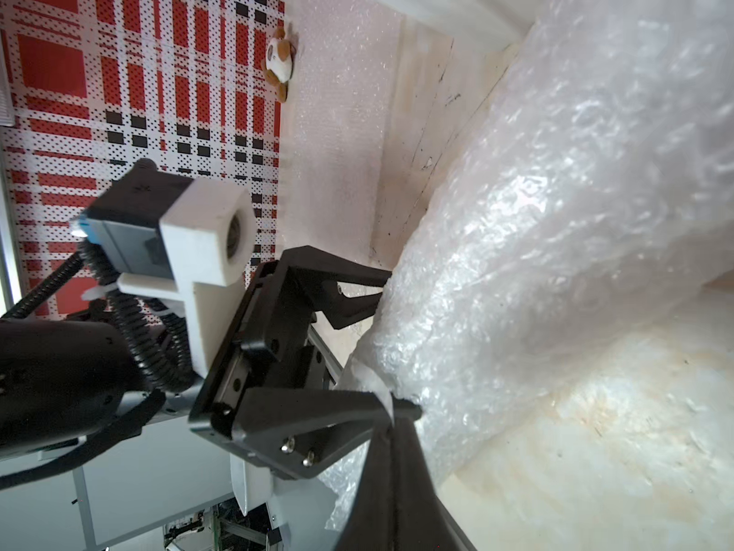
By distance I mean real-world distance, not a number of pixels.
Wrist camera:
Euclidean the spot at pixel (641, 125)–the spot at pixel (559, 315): 0.05 meters
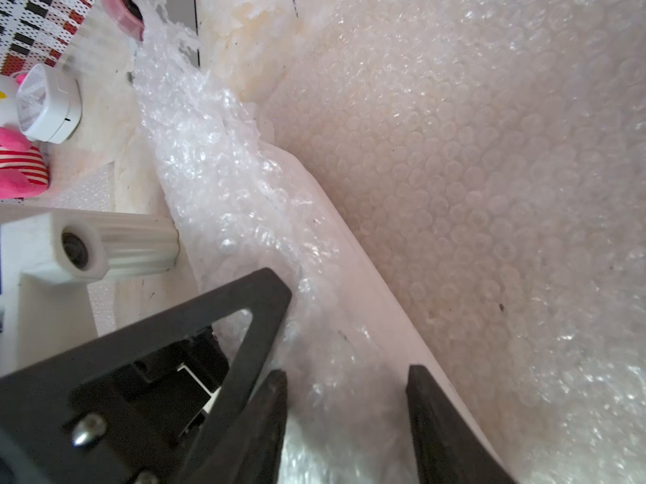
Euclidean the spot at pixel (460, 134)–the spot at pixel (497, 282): 0.08 meters
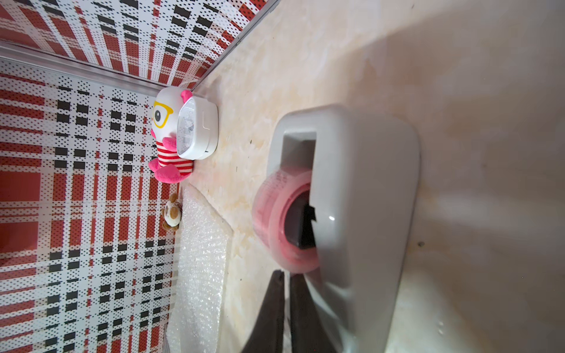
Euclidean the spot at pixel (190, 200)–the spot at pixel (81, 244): 0.41 meters
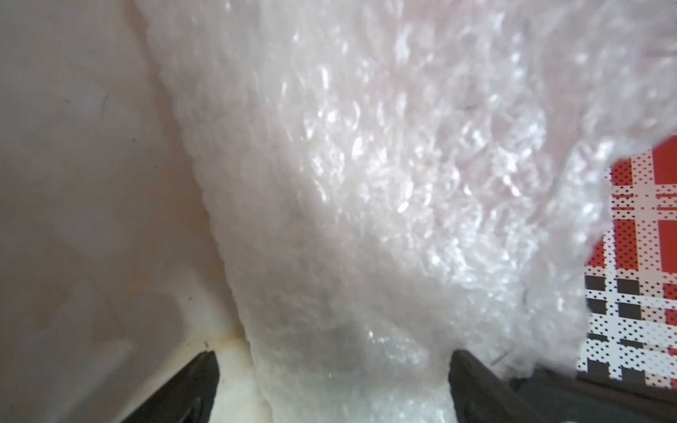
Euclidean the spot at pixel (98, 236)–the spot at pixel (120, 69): 0.05 meters
